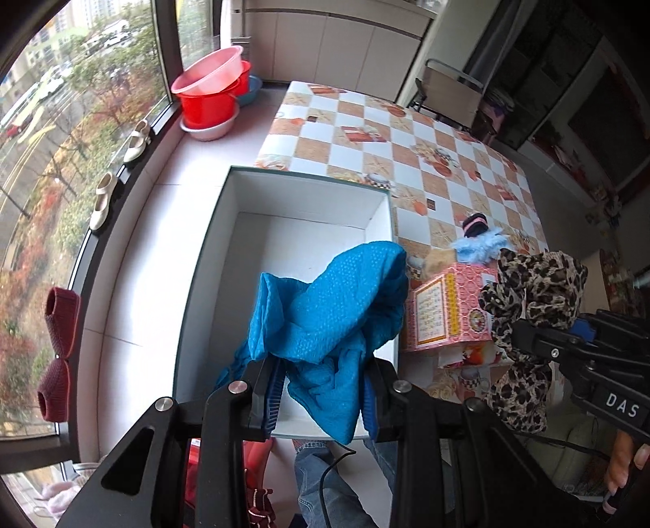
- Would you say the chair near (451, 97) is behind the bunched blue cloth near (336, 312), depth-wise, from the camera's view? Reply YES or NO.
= YES.
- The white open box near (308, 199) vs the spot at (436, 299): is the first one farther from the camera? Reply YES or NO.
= YES.
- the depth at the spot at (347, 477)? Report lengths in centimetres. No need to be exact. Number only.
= 67
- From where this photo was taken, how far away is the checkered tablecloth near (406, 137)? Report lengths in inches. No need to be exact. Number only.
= 20
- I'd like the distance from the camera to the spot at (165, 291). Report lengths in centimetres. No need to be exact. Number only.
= 82
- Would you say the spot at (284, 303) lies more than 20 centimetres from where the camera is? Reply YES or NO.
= NO.
